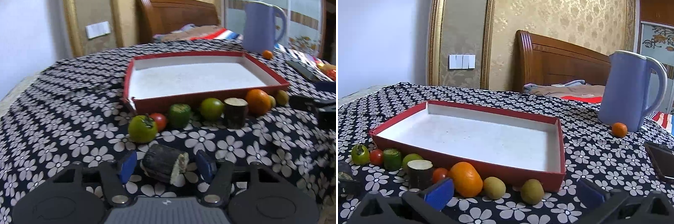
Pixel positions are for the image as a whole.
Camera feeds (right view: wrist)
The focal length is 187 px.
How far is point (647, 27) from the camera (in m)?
2.385
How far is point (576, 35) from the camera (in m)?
1.620
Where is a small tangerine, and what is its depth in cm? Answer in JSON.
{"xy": [619, 129], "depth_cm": 42.3}
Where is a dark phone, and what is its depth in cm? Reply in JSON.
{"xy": [666, 163], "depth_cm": 29.9}
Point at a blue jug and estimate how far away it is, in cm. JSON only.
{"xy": [630, 90], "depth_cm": 45.1}
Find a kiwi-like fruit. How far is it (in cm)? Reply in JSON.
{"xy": [532, 191], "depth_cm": 20.9}
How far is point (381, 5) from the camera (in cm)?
67.6
